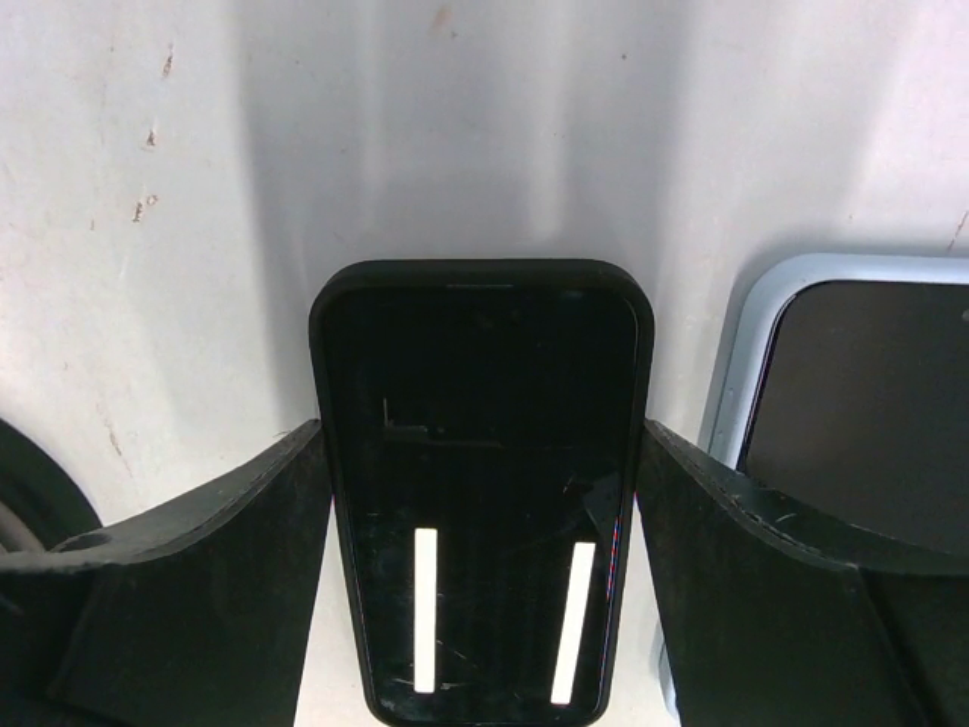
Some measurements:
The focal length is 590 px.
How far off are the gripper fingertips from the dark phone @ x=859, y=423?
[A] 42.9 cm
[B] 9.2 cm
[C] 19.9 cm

B

